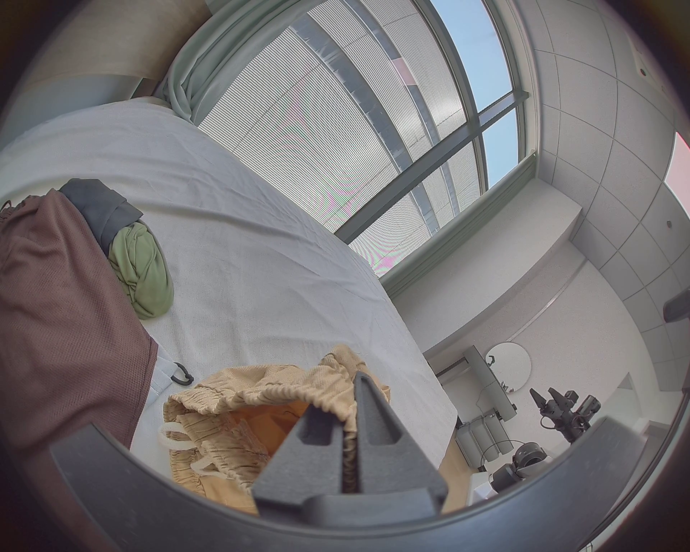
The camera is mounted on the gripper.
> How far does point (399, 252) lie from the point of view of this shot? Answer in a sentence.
Seen from the camera, point (399, 252) lies at a depth of 189.6cm.
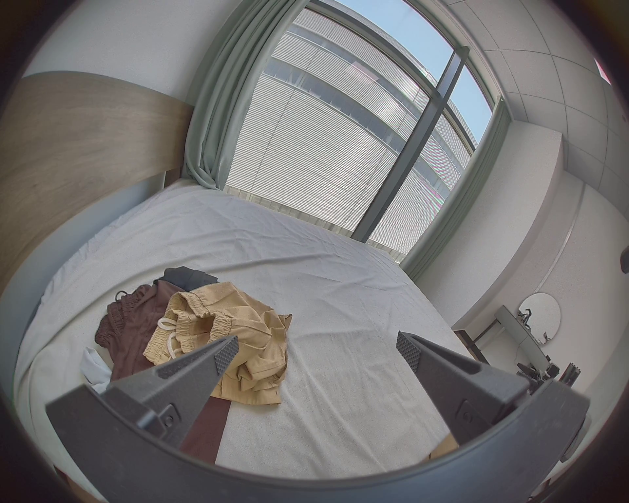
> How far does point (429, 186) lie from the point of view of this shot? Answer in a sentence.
Seen from the camera, point (429, 186) lies at a depth of 146.6cm.
